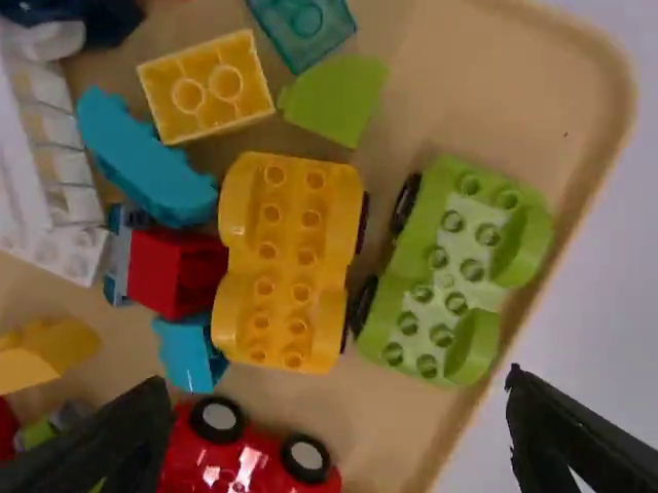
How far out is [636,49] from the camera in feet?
0.548

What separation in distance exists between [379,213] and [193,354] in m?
0.105

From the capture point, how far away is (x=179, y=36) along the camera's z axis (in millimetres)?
173

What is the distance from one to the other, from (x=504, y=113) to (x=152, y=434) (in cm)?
17.3

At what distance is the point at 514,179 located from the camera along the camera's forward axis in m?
0.179

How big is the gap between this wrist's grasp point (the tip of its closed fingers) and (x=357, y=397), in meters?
0.123

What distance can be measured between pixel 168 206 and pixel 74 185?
4.3 centimetres

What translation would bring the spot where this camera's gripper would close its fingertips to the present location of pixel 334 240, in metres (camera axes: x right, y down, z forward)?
(-0.002, -0.038, 0.067)

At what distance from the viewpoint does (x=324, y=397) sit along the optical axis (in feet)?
0.690

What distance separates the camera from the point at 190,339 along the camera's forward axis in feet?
0.571

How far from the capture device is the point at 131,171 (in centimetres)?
15.5

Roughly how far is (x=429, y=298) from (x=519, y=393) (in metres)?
0.082

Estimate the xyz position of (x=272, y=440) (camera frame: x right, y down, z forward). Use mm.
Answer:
(-34, 100, 210)

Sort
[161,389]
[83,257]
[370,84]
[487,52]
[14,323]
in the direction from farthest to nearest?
[14,323] > [83,257] > [487,52] > [370,84] > [161,389]

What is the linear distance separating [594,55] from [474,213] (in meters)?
0.083

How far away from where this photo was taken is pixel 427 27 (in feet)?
0.546

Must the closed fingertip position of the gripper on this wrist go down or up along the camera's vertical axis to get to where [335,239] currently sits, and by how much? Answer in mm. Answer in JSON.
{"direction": "up", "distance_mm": 39}

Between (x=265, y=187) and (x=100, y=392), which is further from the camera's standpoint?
(x=100, y=392)

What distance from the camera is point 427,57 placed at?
0.169 metres

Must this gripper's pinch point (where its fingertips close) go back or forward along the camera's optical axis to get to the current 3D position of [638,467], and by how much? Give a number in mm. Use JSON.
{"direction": "back", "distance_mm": 39}

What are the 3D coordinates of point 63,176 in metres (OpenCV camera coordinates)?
(-0.110, -0.030, 0.160)

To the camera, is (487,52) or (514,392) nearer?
(514,392)

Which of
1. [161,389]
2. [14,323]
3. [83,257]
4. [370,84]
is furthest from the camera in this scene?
[14,323]

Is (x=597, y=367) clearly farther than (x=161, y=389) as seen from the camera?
Yes

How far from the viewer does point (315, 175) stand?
162 millimetres

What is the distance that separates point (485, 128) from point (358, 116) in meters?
0.063

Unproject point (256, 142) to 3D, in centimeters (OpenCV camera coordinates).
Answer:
(-3.7, -4.9, 18.2)
